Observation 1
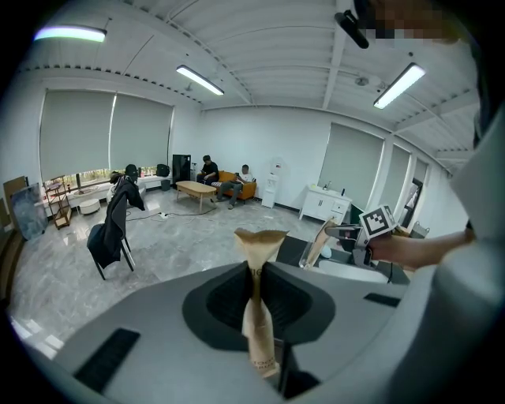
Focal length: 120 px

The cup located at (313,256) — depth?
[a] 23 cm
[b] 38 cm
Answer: b
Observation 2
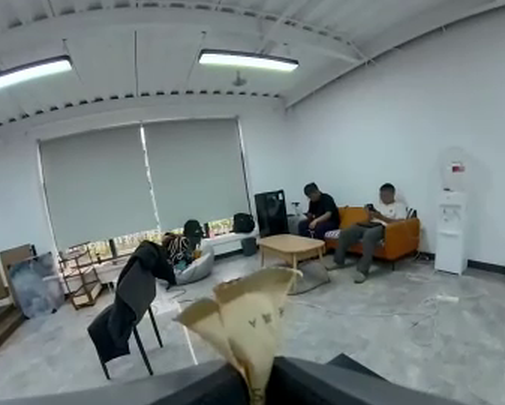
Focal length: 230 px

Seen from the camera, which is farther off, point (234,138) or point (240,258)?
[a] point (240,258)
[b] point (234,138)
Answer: b
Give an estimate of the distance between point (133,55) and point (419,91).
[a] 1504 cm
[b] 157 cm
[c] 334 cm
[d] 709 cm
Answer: c
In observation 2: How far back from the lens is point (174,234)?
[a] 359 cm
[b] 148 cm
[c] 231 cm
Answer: a
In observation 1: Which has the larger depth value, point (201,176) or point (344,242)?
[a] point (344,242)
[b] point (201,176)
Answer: b
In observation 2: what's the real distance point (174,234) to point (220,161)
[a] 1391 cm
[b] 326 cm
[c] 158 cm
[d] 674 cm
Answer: c
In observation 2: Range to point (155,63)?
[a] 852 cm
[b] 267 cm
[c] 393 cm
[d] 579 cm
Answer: b
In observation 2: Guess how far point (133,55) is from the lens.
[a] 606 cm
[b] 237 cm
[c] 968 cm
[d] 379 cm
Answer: b
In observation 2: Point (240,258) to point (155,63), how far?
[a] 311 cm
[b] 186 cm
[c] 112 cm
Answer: a
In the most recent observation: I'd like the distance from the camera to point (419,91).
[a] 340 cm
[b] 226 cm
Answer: b
